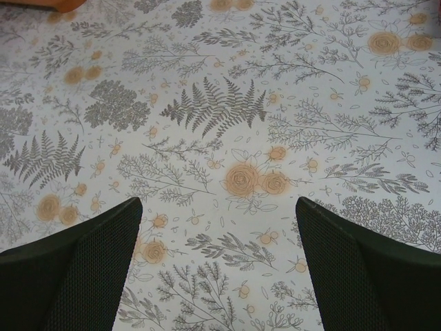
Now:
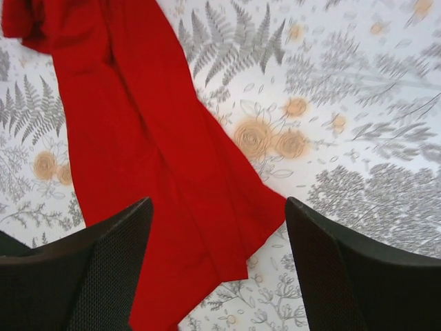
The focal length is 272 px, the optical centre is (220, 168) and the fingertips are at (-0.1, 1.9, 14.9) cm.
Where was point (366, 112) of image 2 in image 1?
[334, 155]
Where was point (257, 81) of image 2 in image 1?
[244, 135]
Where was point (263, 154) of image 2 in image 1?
[251, 192]
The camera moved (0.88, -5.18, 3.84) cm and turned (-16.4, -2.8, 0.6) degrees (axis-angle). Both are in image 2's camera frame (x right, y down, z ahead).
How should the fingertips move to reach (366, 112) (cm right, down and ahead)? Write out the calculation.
Match in image 1: (334, 155)
Lens distortion: small
Corrected for the turn = (334, 155) rotated by (16.4, 2.8, -0.6) degrees = (357, 71)
Shift in y = 71 - 112 = -41 px
Pixels from centre = 71 - 168 = -97 px
Depth = (focal length * move down - pixels from centre * move ahead) / shift = (272 * (-5.18) - (-97) * 3.84) / (-41) = (-1408.96 - (-372.48)) / (-41) = -1036.48 / (-41) = 25.3 cm
Right of the camera: about 13.7 cm
Down from the camera: about -5.3 cm
From the fingertips = (right, down, depth) - fingertips = (13.7, -5.3, 25.3) - (-0.1, 1.9, 14.9) = (13.8, -7.2, 10.4) cm
Between the fingers? no
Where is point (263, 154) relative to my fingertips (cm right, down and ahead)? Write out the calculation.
Match in image 1: (251, 192)
Lens distortion: small
Corrected for the turn = (251, 192) rotated by (16.4, 2.8, -0.6) degrees = (265, 113)
Shift in y = 113 - 154 = -41 px
Pixels from centre = 113 - 168 = -55 px
Depth = (focal length * move down - pixels from centre * move ahead) / shift = (272 * (-5.18) - (-55) * 3.84) / (-41) = (-1408.96 - (-211.2)) / (-41) = -1197.76 / (-41) = 29.2 cm
Right of the camera = (x - centre x) * depth / focal length = (263 - 220) * 29.2 / 272 = 4.6 cm
Down from the camera = (y - centre y) * depth / focal length = (154 - 168) * 29.2 / 272 = -1.5 cm
From the fingertips = (right, down, depth) - fingertips = (4.6, -1.5, 29.2) - (-0.1, 1.9, 14.9) = (4.7, -3.4, 14.3) cm
Between the fingers? no
